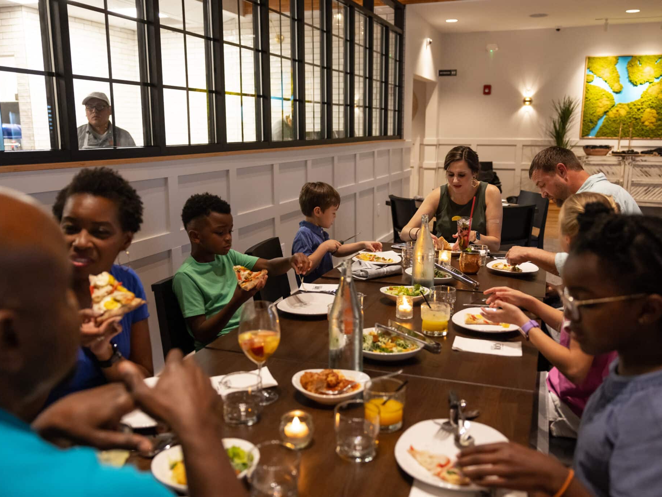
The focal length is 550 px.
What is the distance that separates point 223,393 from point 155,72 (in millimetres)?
2387

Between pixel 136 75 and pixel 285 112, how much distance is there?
1802 mm

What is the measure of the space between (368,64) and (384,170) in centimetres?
145

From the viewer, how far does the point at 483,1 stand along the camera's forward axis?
7484 mm

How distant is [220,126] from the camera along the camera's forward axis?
378 centimetres

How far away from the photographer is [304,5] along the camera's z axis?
5.01m

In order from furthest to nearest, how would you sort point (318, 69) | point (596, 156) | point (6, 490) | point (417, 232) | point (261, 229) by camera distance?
1. point (596, 156)
2. point (318, 69)
3. point (261, 229)
4. point (417, 232)
5. point (6, 490)

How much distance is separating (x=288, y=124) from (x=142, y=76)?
1872 millimetres

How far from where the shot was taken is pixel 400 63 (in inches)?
306

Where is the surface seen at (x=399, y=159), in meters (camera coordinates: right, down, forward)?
(1.02, -1.31, 8.10)

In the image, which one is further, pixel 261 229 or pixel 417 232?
pixel 261 229

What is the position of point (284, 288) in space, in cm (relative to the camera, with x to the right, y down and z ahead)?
(-24, 21, 283)

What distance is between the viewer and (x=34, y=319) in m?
0.55

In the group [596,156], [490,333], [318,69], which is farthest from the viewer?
[596,156]

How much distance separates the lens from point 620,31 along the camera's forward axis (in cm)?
908

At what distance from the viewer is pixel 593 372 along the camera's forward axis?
160 centimetres

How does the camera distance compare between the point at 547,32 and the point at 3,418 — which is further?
the point at 547,32

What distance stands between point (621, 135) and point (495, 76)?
2.40m

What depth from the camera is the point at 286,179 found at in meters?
4.69

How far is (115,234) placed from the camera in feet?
5.28

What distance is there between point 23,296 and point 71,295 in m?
0.08

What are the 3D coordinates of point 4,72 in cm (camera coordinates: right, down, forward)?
(-142, -76, 240)

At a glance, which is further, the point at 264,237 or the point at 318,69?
the point at 318,69
